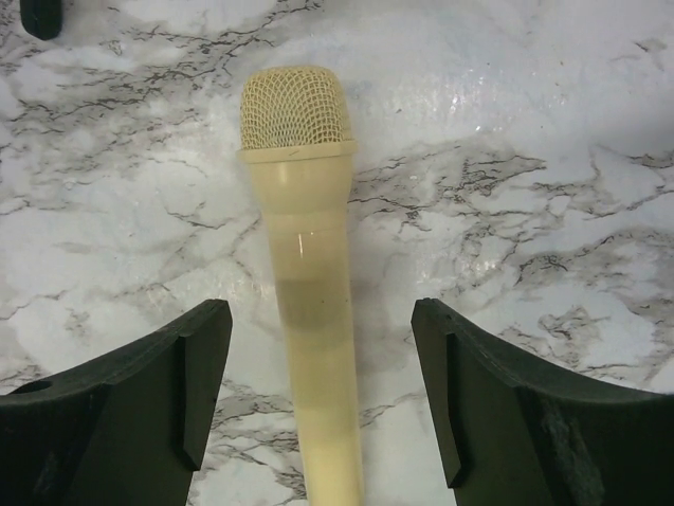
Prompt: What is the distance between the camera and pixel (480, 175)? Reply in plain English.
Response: It's about 7.9 in away.

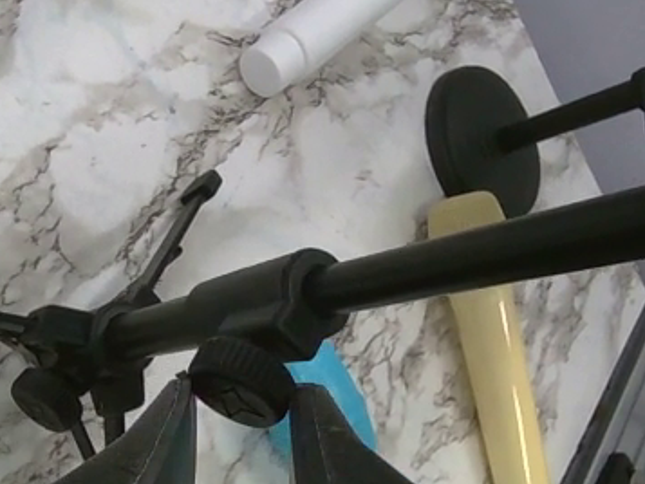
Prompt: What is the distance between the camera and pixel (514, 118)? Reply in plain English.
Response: It's about 19.7 in away.

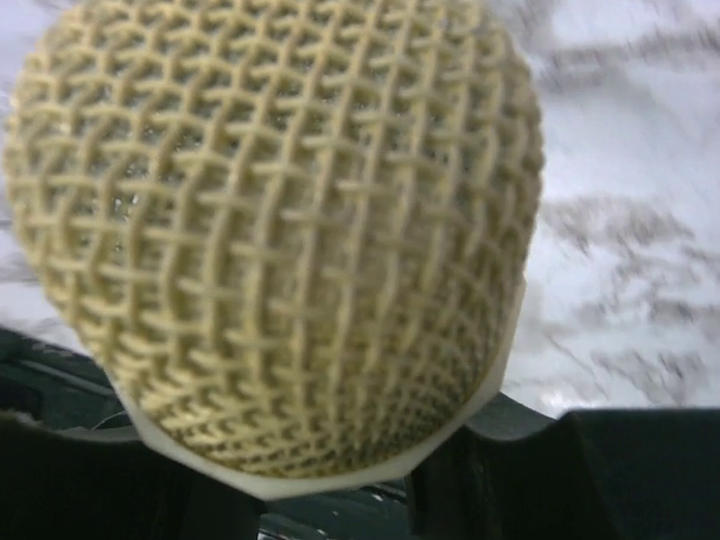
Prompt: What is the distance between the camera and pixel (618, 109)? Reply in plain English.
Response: It's about 12.0 in away.

